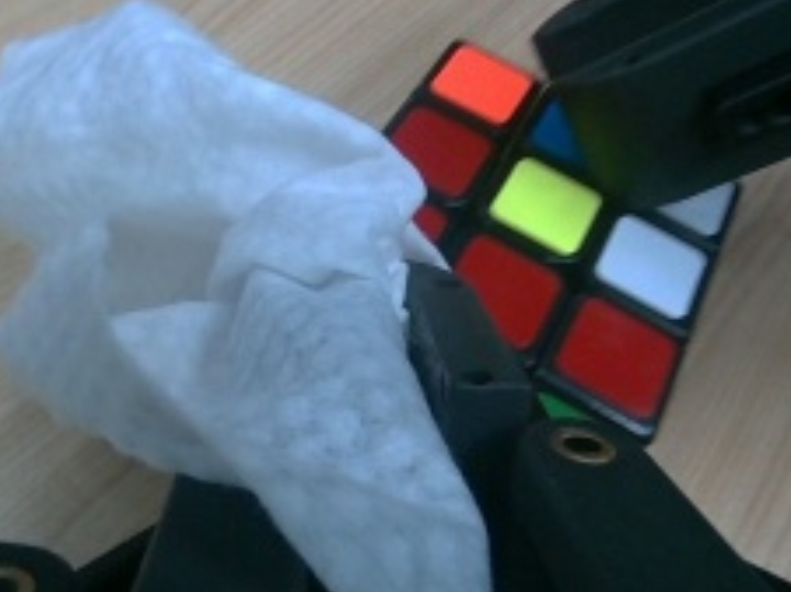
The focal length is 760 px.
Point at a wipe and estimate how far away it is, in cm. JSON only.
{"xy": [239, 317], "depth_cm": 7.3}
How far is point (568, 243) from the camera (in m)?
0.113
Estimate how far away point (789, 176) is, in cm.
20.7
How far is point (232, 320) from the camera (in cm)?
7.3
